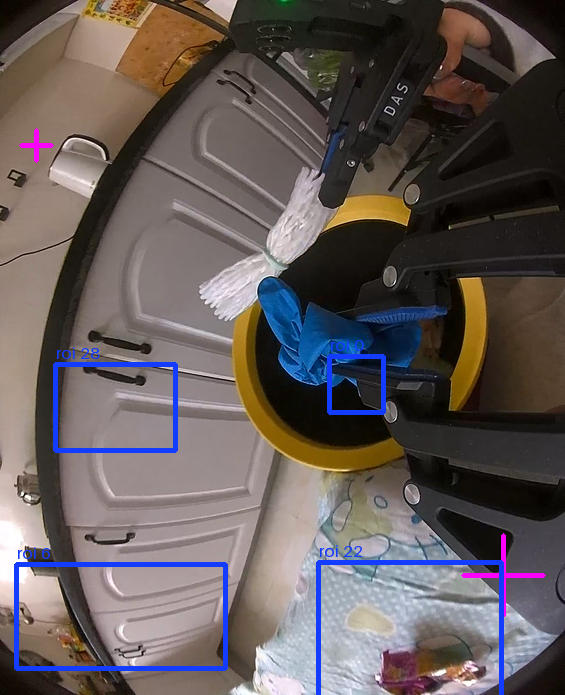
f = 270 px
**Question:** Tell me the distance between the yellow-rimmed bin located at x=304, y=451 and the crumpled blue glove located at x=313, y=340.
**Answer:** 15.4 centimetres.

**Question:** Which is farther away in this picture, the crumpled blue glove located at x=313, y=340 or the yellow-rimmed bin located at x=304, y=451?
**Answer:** The yellow-rimmed bin.

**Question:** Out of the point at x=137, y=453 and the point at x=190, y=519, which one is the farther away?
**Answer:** The point at x=190, y=519.

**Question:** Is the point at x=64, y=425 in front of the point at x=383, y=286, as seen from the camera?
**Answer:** No.

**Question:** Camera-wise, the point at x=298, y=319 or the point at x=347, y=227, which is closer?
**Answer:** The point at x=298, y=319.

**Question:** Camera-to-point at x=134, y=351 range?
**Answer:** 45.9 centimetres.

